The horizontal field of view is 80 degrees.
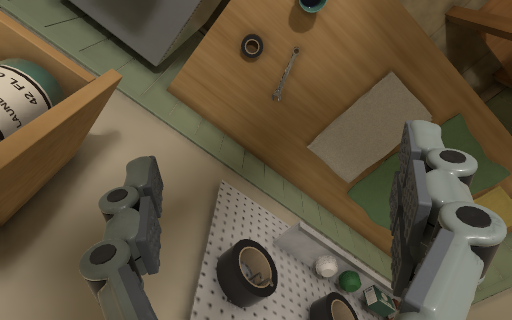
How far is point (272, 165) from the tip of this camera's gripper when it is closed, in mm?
950

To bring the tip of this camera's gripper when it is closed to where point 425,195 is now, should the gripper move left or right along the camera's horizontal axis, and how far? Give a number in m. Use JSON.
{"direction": "right", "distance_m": 0.041}

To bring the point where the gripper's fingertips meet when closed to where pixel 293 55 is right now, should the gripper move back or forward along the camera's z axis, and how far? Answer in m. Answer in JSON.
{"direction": "forward", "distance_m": 0.735}

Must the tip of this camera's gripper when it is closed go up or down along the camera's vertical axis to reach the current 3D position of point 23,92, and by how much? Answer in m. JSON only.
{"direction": "up", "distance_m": 0.084}

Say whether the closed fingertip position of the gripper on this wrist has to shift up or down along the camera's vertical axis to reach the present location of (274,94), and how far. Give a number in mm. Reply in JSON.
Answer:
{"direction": "up", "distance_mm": 206}

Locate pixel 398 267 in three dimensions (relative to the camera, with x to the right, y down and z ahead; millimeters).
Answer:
(49, 37, 106)

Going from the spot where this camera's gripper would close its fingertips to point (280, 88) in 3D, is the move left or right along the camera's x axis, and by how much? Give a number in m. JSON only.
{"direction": "right", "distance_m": 0.066}

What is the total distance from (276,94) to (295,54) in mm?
131

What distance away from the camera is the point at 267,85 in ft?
3.076

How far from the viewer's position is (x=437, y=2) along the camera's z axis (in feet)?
5.096

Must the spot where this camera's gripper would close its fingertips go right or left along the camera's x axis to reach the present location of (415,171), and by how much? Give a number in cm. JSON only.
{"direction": "right", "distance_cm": 4.3}

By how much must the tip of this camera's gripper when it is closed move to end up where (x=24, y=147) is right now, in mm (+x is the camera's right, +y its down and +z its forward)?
(-230, -16, 148)

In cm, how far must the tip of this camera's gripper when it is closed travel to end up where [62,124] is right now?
31.0

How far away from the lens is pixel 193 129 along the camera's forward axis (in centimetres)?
91.6

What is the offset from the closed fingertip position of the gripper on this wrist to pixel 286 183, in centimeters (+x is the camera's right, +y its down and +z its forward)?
(10.1, 8.0, 96.0)

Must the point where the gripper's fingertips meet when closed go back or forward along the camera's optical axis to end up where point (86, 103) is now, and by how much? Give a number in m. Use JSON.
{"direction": "forward", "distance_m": 0.245}

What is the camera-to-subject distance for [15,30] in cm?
39.0

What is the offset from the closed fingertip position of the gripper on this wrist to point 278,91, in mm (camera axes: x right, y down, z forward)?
(60, -214, 795)
